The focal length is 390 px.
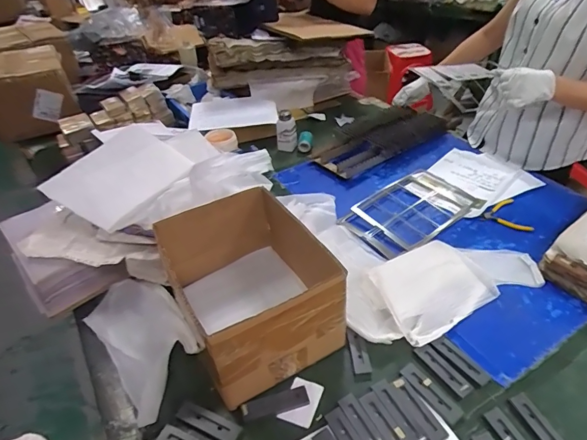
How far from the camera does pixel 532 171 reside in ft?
3.647

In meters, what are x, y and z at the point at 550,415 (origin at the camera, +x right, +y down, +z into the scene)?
(0.398, 0.303, 0.596)

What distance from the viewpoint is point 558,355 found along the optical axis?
0.673 m

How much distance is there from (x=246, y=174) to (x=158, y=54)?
1.166 meters

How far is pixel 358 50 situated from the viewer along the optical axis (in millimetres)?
1779

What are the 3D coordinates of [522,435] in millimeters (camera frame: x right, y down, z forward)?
(345, 324, 579)

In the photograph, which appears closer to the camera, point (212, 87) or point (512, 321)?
point (512, 321)

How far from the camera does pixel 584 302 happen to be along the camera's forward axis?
758 mm

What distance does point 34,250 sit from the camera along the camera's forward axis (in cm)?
80.7

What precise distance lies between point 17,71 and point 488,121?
58.95 inches

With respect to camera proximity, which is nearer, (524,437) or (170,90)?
(524,437)

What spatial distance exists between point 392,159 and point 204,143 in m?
0.552

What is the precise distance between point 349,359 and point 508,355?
0.902 feet

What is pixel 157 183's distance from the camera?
92.7 cm

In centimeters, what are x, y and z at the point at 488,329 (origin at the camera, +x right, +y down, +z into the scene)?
(36.0, 20.3, 71.5)

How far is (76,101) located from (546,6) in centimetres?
147.8

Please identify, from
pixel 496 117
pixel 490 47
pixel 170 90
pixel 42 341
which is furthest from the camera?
pixel 42 341

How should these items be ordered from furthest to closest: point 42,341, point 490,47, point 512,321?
point 42,341
point 490,47
point 512,321

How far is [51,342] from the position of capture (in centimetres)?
168.1

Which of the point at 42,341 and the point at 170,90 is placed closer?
the point at 170,90

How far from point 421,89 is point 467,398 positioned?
999 millimetres

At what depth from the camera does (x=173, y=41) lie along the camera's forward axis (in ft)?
5.902

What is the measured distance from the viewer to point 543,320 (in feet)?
2.399
